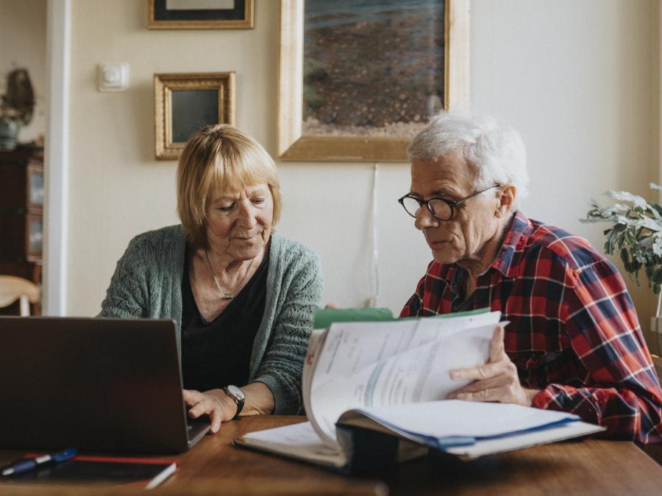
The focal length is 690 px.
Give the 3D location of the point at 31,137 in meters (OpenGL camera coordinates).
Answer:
(-2.01, 0.74, -4.60)

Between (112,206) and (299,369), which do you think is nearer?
(299,369)

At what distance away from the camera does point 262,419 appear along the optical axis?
3.79 ft

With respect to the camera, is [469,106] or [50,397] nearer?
[50,397]

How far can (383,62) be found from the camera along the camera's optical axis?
2.18m

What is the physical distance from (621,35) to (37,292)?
3.05m

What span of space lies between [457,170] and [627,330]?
1.34 feet

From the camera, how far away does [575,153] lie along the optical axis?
7.05ft

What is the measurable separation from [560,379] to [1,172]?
389cm

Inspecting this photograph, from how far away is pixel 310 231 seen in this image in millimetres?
2228

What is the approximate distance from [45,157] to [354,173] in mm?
1025

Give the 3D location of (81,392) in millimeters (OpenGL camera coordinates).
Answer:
(-331, -192, -908)

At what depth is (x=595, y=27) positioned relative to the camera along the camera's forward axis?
2148 mm

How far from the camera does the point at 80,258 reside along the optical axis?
2287 mm

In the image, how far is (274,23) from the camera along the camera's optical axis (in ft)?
7.30

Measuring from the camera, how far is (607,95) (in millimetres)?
2144

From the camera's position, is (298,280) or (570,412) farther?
(298,280)

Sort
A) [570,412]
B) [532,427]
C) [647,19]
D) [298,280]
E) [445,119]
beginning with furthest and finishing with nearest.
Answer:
1. [647,19]
2. [298,280]
3. [445,119]
4. [570,412]
5. [532,427]

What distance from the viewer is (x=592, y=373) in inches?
43.4

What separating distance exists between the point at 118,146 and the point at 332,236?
0.78 m

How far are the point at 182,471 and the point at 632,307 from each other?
2.53 feet

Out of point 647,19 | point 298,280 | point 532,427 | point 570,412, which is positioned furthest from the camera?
point 647,19

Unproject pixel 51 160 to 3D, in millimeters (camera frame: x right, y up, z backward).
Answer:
(-921, 289, -2264)
